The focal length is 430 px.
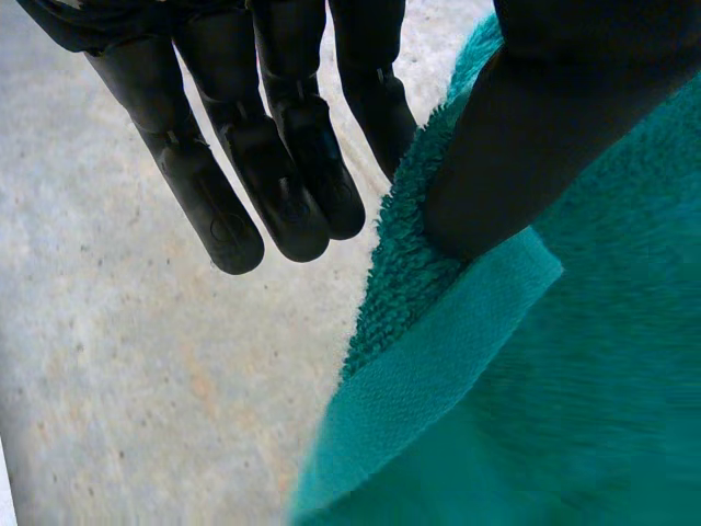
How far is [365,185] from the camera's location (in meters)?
0.65
